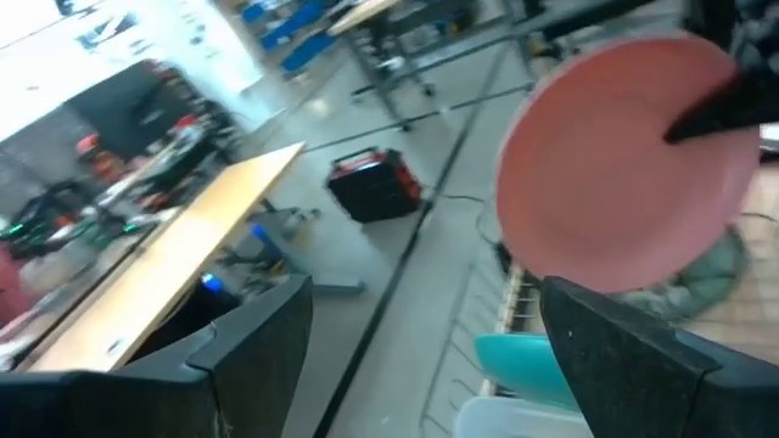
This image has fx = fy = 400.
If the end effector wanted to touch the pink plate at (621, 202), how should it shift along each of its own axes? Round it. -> right: 18 centimetres, down: 4 centimetres, forward: 22 centimetres
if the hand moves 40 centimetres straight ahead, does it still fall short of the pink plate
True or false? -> false
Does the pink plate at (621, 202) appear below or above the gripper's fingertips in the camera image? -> above
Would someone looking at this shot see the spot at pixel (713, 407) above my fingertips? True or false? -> false
